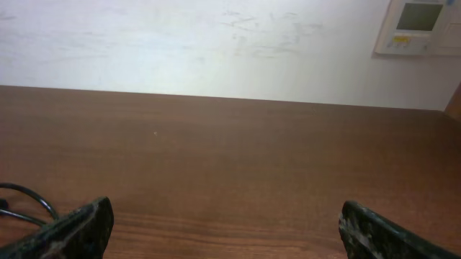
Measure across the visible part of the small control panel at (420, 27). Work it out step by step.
Actual size ≈ 12.8 cm
Endpoints: (382, 27), (442, 27)
Size in pixels = 442 - 382 = 60 px
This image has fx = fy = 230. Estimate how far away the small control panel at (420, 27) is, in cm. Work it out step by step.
Distance = focal length × actual size / size in pixels = 230 × 12.8 / 60 = 49.1 cm
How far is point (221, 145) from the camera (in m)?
0.433
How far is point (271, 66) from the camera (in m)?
0.582
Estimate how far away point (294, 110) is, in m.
0.580
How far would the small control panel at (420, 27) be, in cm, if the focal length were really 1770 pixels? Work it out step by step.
Distance = focal length × actual size / size in pixels = 1770 × 12.8 / 60 = 377.6 cm
